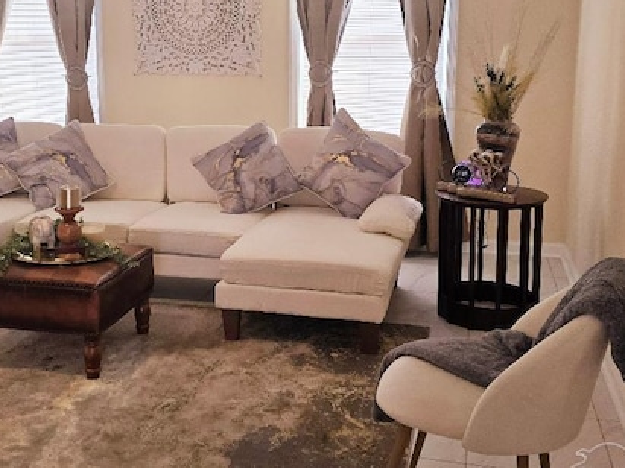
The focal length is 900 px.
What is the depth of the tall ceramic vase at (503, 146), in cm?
421.1
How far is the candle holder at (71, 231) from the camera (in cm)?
386.7
